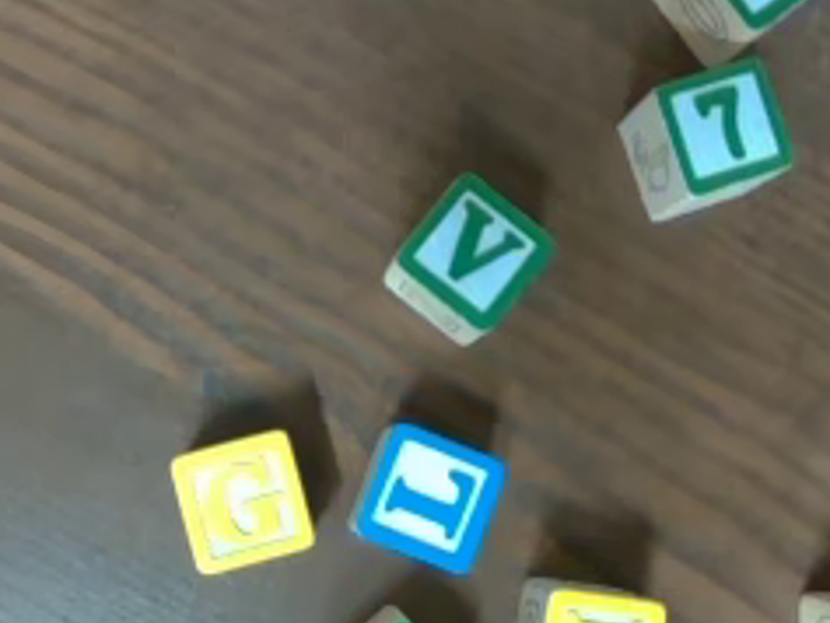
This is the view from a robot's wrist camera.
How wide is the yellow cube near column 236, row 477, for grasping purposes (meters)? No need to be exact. roughly 0.03 m
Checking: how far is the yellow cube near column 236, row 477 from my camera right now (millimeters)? 282 mm from the camera.
